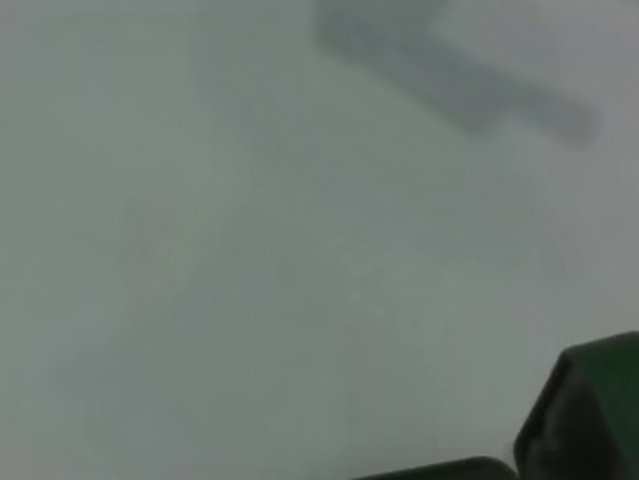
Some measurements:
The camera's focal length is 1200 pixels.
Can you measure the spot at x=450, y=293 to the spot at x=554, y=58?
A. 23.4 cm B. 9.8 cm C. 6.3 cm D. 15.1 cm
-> B
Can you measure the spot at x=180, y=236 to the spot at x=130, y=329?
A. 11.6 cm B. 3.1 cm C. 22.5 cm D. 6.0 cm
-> B
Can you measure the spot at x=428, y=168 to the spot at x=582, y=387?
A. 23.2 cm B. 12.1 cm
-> B
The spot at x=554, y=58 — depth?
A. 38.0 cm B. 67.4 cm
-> A
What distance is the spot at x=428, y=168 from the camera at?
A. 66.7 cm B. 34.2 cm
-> B
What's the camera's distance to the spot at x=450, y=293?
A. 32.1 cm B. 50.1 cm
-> A
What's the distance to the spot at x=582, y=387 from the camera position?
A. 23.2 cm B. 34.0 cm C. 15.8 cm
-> A
